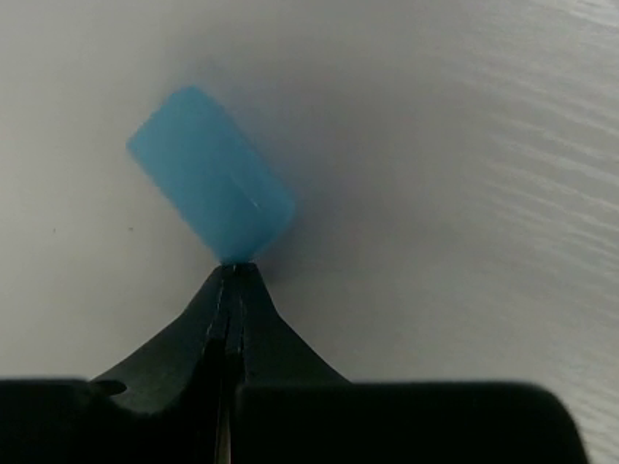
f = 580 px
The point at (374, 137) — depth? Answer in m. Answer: roughly 0.130 m
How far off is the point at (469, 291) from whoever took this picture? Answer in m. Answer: roughly 0.135 m
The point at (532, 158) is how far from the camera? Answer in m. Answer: roughly 0.124 m
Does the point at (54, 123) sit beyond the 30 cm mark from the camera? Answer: no
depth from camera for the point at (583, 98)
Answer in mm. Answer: roughly 119 mm
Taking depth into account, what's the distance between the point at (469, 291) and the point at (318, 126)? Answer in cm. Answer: roughly 5.1 cm
